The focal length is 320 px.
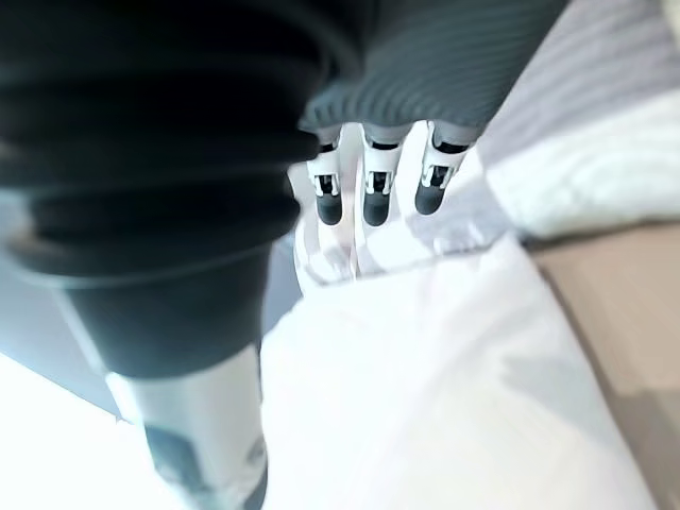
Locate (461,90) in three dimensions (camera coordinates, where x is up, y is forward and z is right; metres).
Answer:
(0.045, 0.081, 0.033)

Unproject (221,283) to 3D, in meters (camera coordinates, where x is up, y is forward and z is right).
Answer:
(-0.003, 0.065, -0.022)

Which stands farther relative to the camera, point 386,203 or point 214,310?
point 386,203

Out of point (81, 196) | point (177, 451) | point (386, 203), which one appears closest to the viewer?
point (81, 196)

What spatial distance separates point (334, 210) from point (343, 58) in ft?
0.42

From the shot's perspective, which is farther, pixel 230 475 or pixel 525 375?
pixel 525 375

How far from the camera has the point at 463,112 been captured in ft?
0.30

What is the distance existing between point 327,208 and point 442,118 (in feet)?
0.33

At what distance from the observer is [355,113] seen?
3.42 inches

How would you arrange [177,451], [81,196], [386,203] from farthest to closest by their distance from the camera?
[386,203] > [177,451] > [81,196]

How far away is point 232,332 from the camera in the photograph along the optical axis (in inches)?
2.78

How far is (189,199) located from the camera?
5.5cm

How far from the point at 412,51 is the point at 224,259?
5.7 centimetres

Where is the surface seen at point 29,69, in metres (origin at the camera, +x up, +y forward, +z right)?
(0.026, 0.040, -0.039)

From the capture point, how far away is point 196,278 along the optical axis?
0.06 m

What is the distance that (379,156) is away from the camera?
0.16 m

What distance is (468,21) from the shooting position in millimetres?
60

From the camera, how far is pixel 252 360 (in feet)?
0.26

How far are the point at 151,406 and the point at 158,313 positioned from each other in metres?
0.03

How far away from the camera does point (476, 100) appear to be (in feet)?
0.28

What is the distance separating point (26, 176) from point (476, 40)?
0.08m

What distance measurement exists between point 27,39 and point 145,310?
4.3 cm

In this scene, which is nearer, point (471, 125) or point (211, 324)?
point (211, 324)
